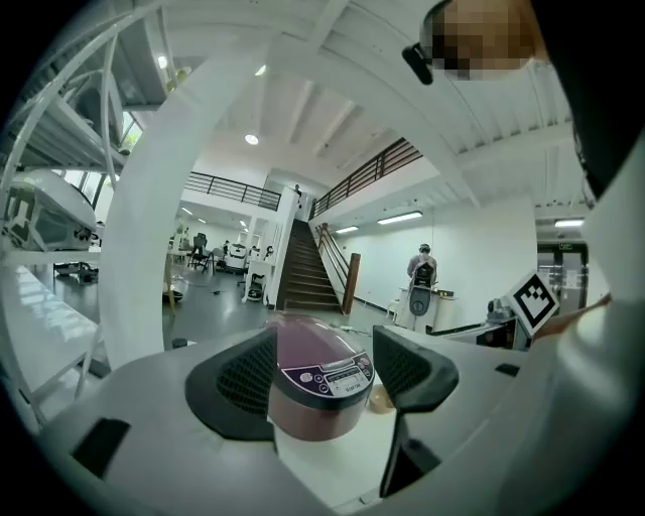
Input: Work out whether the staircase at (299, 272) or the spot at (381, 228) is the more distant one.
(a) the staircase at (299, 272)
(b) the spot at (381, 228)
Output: (b) the spot at (381, 228)
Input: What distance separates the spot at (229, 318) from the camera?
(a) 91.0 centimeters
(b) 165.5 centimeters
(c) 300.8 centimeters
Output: (b) 165.5 centimeters
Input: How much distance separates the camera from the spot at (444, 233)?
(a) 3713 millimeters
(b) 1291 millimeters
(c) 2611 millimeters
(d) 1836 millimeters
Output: (c) 2611 millimeters
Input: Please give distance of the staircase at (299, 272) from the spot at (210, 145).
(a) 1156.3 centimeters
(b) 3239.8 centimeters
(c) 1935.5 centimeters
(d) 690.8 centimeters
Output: (d) 690.8 centimeters
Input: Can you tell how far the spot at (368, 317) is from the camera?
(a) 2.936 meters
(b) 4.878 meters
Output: (a) 2.936 meters
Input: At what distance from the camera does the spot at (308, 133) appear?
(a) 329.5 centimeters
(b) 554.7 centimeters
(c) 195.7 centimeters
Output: (b) 554.7 centimeters
